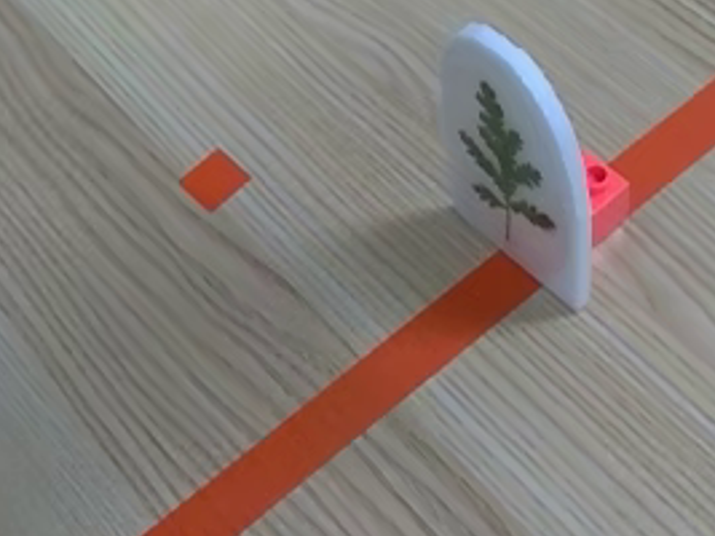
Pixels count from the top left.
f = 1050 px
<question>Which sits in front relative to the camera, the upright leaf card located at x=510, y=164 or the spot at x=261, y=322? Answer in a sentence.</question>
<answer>Of the spot at x=261, y=322 and the upright leaf card located at x=510, y=164, the one nearer the lens is the upright leaf card located at x=510, y=164.</answer>
